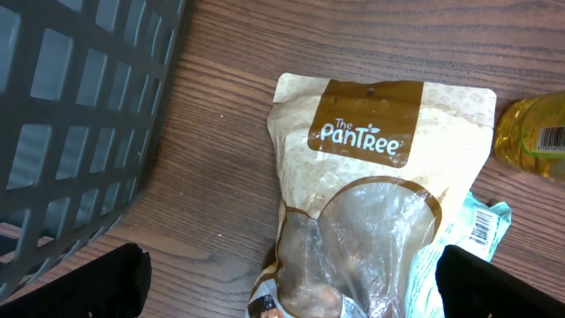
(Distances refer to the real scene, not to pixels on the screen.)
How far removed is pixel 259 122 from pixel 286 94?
3.3 centimetres

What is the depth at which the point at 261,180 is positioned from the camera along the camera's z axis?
0.25m

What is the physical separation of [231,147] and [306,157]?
76 mm

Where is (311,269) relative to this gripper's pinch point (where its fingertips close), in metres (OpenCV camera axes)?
(0.020, 0.043, 0.105)

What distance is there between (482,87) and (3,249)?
0.32m

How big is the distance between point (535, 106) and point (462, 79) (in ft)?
0.18

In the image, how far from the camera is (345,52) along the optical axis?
241mm

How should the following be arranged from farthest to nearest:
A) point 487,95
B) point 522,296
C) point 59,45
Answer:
point 487,95 → point 59,45 → point 522,296

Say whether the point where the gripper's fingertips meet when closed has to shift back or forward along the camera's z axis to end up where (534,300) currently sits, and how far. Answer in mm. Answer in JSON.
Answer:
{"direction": "back", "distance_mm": 35}

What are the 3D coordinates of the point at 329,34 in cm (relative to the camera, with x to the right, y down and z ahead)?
(3.8, -10.6, 24.1)

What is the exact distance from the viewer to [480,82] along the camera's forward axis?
235 mm

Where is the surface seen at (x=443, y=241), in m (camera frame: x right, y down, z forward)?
(0.122, 0.062, 0.218)

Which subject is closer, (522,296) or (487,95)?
(522,296)

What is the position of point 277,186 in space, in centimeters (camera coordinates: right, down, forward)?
(-0.6, 2.3, 25.1)

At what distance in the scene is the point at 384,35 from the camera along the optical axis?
0.781 feet

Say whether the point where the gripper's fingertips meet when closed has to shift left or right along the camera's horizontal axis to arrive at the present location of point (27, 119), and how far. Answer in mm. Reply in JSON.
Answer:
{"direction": "left", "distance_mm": 92}

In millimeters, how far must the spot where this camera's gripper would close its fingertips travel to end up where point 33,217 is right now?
108

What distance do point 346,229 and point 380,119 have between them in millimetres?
78

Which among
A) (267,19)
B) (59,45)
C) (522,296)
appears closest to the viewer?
(522,296)

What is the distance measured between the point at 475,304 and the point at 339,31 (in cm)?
22.0

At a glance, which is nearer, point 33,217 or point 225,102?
point 33,217

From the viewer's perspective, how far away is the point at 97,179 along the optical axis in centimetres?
15.9

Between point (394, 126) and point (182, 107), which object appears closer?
point (394, 126)

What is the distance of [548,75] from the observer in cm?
23.1

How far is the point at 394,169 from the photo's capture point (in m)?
0.19

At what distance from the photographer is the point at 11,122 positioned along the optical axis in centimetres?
9.7

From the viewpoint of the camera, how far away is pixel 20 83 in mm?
96
